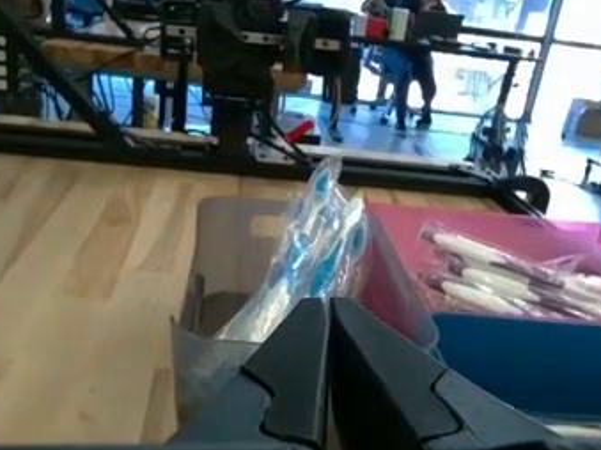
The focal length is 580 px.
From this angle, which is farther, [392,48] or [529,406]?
[392,48]

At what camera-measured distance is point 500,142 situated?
3.634 m

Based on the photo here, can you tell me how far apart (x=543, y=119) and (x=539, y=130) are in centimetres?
8.5

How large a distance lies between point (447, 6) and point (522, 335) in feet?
14.429

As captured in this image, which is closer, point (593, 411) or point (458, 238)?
point (593, 411)

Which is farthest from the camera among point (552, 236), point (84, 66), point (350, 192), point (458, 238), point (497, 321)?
point (84, 66)

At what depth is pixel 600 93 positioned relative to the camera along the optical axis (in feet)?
14.279

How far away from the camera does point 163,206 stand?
62.5cm

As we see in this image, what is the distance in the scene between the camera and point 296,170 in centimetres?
76.2

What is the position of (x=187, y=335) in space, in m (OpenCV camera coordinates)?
(-0.053, 0.052, 0.268)

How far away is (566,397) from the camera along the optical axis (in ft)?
1.236

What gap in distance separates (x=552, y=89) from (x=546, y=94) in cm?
5.1

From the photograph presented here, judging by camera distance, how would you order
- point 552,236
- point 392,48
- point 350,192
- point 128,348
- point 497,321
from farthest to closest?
1. point 392,48
2. point 350,192
3. point 552,236
4. point 128,348
5. point 497,321

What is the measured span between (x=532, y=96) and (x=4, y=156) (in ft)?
14.037

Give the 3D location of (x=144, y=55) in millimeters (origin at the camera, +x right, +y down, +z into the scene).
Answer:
(-440, -476, 1618)

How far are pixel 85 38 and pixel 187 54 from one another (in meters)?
1.346

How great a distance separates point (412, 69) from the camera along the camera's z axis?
417.9 centimetres

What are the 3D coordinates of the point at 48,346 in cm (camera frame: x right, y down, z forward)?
(-16.6, 8.0, 37.6)

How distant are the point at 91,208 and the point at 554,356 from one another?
45.1 cm

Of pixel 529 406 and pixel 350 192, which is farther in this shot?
pixel 350 192

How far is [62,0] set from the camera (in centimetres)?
173.2

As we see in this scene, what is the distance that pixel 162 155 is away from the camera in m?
0.737

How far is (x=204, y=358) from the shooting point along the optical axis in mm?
273
